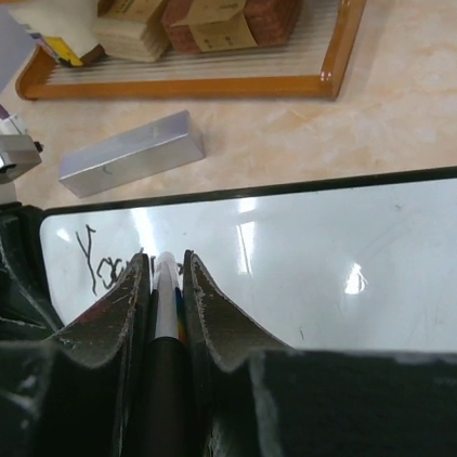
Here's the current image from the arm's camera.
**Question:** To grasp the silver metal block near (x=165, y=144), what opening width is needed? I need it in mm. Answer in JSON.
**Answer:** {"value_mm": 55}

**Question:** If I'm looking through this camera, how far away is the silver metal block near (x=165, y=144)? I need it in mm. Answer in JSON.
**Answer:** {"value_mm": 449}

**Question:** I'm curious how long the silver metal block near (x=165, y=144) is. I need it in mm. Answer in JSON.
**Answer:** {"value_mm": 170}

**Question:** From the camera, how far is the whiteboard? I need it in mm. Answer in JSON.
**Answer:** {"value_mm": 207}

